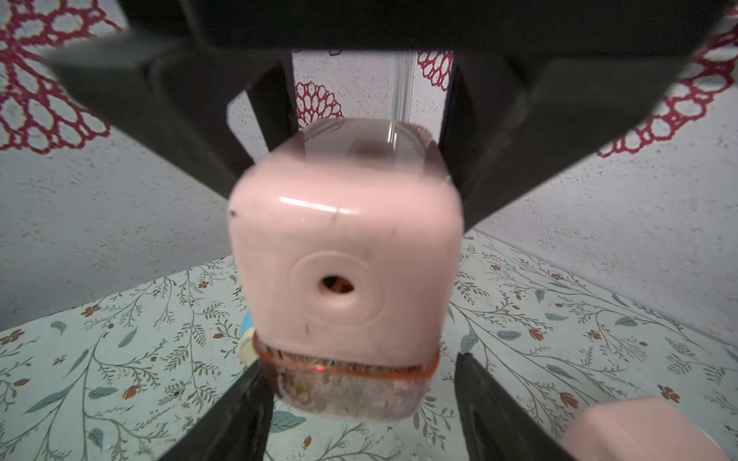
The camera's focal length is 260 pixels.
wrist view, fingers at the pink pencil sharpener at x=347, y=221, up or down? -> Up.
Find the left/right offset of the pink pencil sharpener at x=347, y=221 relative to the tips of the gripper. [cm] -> 0.4 cm to the left.
